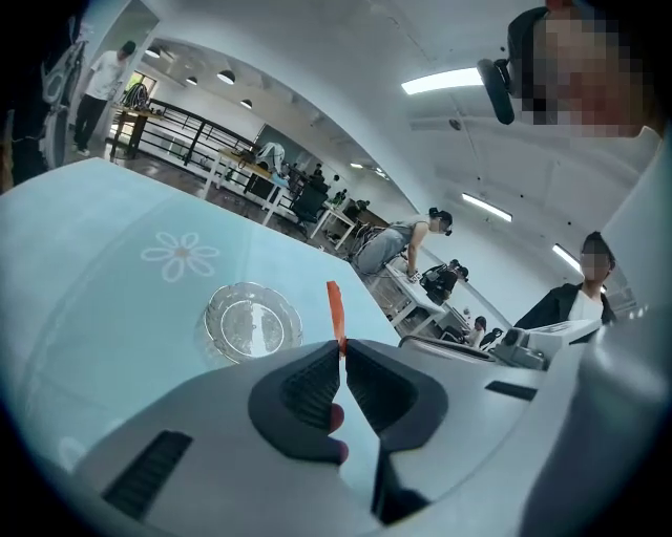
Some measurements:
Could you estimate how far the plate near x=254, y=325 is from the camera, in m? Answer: 0.230 metres from the camera.
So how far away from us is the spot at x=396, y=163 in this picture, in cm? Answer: Approximately 308.6 centimetres.
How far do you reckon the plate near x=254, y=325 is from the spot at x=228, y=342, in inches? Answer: Around 2.0 inches.
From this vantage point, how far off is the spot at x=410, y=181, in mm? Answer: About 3487 millimetres from the camera.
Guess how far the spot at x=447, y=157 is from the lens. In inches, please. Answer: Roughly 106.9 inches.
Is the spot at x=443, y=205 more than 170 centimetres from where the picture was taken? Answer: yes
